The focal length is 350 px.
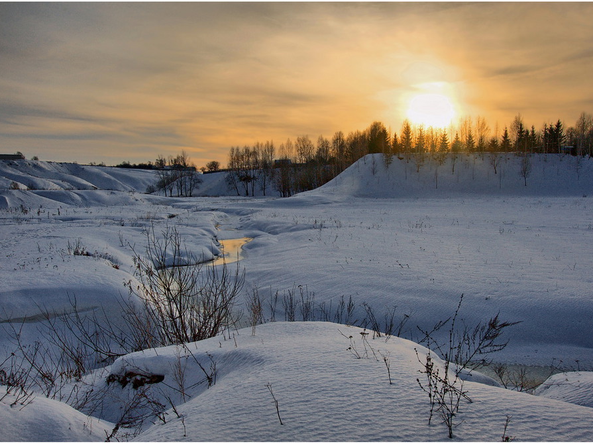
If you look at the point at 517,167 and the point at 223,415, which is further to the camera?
the point at 517,167

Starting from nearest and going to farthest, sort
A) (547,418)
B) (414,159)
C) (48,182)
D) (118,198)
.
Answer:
1. (547,418)
2. (118,198)
3. (414,159)
4. (48,182)

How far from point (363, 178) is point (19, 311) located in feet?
155

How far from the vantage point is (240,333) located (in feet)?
19.4

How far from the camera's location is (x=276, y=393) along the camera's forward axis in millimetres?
3383

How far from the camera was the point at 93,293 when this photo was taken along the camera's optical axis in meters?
8.40

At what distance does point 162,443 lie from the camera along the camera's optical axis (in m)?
2.97

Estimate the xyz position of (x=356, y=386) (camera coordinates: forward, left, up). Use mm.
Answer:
(3433, -584, -1602)

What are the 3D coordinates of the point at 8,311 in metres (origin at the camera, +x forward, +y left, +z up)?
(7.44, 5.92, -1.86)

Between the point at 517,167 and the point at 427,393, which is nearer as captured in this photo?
the point at 427,393

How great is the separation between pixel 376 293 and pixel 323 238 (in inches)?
300

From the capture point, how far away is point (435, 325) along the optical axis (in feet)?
25.7

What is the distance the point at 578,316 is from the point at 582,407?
5415mm

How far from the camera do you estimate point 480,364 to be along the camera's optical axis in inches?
250

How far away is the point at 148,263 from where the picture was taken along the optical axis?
12886 millimetres

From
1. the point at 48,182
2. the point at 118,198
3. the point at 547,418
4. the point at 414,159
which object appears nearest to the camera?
the point at 547,418

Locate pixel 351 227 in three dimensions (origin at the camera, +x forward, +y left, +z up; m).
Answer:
(20.16, -3.17, -0.34)

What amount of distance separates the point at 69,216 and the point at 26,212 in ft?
15.3

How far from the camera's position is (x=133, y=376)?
467 cm

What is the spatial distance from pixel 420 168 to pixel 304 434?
55050 mm

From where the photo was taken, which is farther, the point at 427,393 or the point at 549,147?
the point at 549,147

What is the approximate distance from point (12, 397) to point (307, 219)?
2174cm

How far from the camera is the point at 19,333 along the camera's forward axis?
6.70 metres
